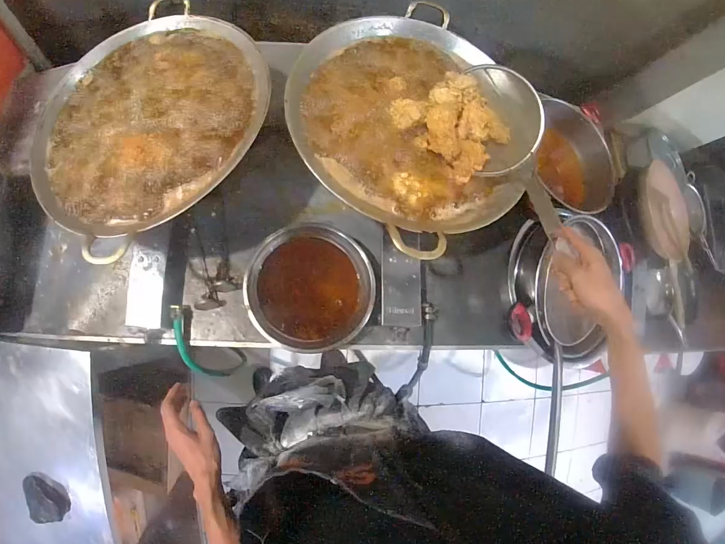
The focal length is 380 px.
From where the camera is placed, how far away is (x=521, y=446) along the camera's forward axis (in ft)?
5.307

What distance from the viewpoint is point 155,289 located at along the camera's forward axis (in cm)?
67.5

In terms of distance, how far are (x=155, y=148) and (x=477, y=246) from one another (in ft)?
2.239

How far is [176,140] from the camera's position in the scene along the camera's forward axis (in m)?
0.562

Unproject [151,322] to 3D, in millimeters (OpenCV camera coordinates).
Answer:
(-427, 92, 667)

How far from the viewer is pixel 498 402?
156.7cm

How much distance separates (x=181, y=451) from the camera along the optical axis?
1.453 ft

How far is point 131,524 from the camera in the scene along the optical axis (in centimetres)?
89.7

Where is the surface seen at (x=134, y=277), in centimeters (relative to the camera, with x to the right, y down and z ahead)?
(-47.0, -0.1, 66.8)

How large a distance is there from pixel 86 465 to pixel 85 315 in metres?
0.359

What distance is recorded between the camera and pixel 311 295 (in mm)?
742

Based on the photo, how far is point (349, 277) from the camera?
758mm

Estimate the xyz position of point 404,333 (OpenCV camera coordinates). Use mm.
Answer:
(88, 127, 768)

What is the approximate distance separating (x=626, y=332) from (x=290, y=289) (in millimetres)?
596

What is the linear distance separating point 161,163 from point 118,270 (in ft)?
1.060

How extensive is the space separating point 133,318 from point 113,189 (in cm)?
27.4

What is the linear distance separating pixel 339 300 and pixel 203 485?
1.423 feet

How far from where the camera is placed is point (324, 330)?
28.58 inches
